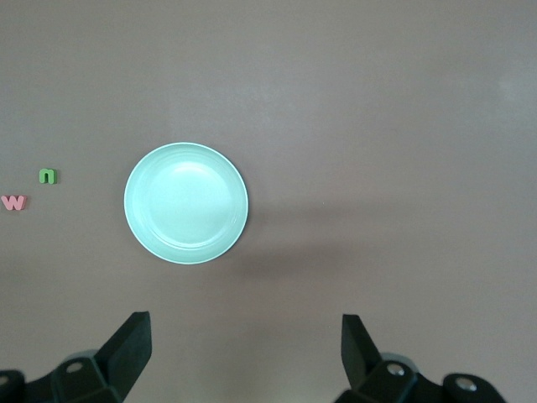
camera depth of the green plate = 54.4 centimetres.
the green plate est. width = 20.1 centimetres.
